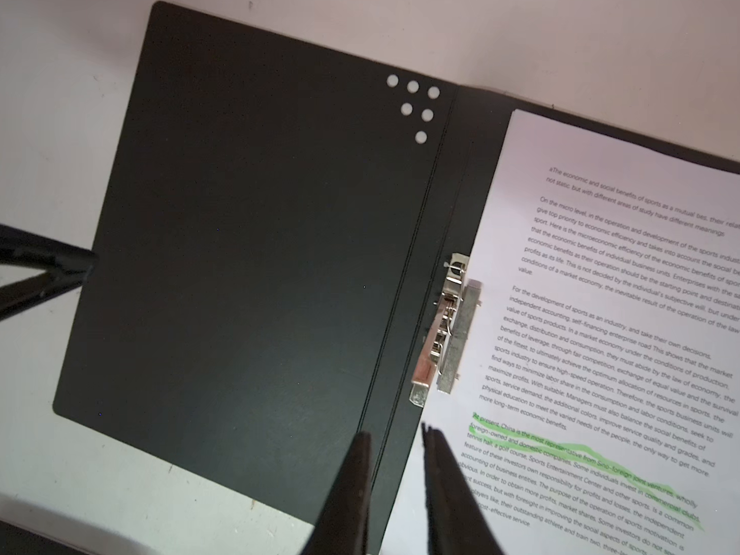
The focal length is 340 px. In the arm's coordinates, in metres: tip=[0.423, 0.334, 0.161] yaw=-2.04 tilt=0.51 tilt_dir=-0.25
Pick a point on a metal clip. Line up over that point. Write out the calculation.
Metal clip: pixel (444, 331)
Spot straight below the gripper: (415, 340)
Offset right in the image: about 0.019 m
Offset up in the image: about 0.006 m
Image right, in the arm's axes = (cos(yaw), sin(yaw)) = (cos(-2.04), sin(-2.04)) = (-0.452, -0.892)
Image up, in the arm's axes = (-sin(yaw), cos(yaw)) = (0.892, -0.452)
Move = offset right * image right + offset up * image up = 0.019 * (-0.452, -0.892) + 0.006 * (0.892, -0.452) = (-0.003, -0.020) m
New position = tip + move = (0.423, 0.334) + (-0.003, -0.020) = (0.420, 0.314) m
Distance to move = sqrt((-0.003)^2 + (-0.020)^2) = 0.02022 m
Lined up before moving (within 0.02 m)? 0.02022 >= 0.02, so no
